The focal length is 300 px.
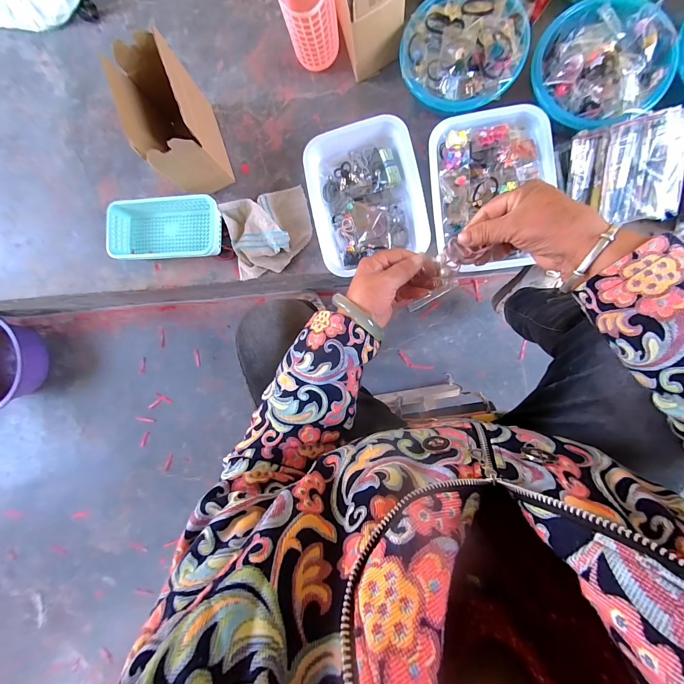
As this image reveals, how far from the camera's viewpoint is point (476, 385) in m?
0.807

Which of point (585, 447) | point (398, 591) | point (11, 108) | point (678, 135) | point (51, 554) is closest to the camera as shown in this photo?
point (398, 591)

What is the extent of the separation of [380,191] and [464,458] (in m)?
0.569

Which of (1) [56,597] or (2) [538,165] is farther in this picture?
(1) [56,597]

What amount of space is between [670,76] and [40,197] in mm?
1352

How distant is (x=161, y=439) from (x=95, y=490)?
0.260 m

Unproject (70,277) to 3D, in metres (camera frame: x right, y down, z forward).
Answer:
(-0.680, -0.162, 0.749)

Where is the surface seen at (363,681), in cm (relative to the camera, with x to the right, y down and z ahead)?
(0.8, 13.1, 11.5)

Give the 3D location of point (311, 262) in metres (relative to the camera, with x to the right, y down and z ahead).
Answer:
(-0.069, -0.180, 0.679)

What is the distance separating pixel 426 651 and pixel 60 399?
4.152ft

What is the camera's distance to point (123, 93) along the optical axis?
0.538 metres

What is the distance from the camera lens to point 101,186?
0.735 meters

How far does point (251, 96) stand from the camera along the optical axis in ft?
2.256

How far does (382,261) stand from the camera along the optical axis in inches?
13.13

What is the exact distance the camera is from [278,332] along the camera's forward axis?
0.371m

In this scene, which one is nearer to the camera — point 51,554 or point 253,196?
point 253,196

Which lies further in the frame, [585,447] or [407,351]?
[407,351]

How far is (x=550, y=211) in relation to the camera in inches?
10.19

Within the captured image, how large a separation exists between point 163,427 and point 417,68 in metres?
1.128

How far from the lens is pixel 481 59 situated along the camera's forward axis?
0.539m

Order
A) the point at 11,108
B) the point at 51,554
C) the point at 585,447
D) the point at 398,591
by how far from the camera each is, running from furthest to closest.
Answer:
the point at 51,554 → the point at 11,108 → the point at 585,447 → the point at 398,591

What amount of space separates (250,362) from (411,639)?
0.312 m

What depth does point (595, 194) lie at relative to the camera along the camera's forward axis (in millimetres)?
533
